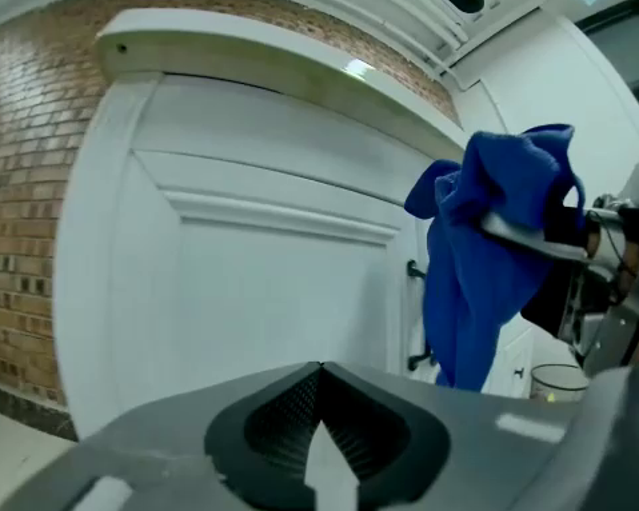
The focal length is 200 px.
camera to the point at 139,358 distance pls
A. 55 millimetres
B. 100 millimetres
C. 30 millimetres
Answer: B
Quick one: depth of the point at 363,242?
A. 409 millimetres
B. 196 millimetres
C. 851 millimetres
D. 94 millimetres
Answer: B
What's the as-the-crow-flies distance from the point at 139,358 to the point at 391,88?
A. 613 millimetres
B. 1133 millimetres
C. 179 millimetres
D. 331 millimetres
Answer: D
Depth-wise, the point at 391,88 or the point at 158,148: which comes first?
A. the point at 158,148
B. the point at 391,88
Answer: A
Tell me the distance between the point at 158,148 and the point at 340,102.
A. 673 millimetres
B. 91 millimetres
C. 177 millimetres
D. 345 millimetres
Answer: C
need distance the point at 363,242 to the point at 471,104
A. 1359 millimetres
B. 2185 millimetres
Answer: B
